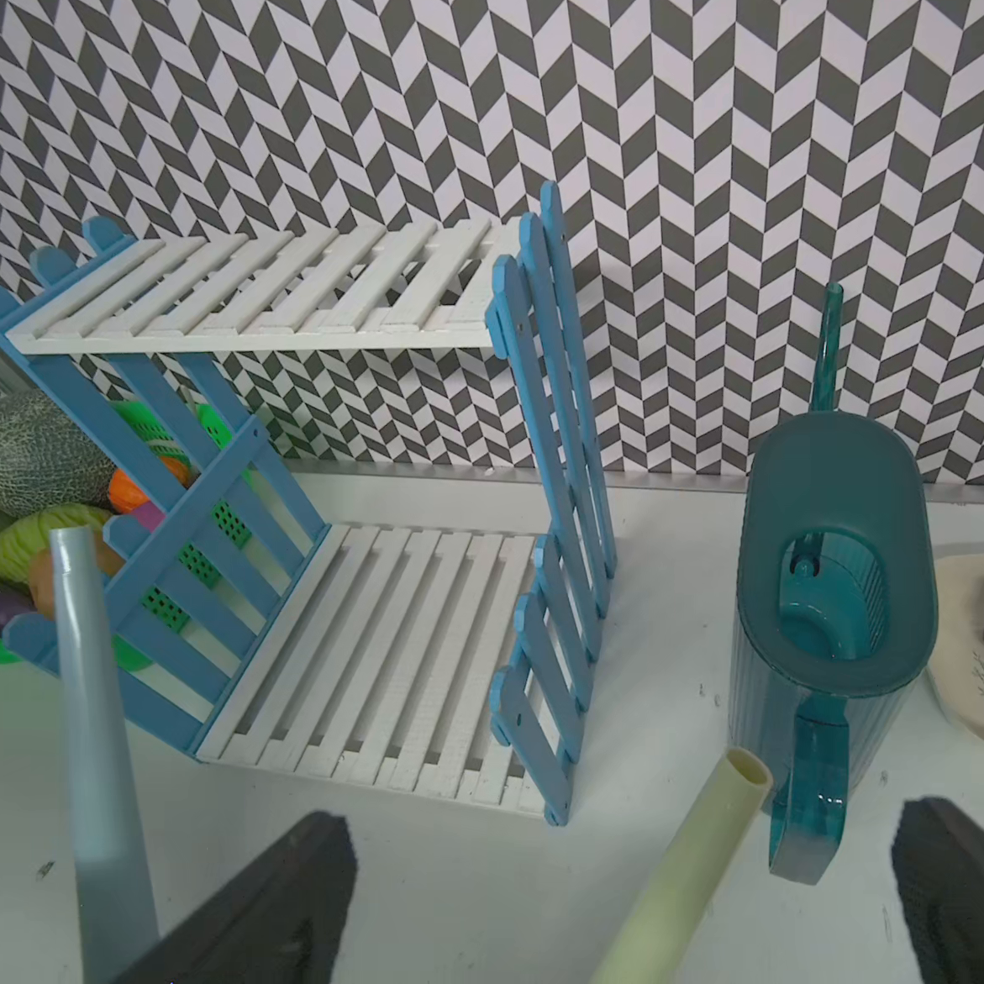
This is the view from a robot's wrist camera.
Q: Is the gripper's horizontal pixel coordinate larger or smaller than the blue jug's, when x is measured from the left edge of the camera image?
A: smaller
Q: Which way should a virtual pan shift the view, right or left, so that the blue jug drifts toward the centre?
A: right
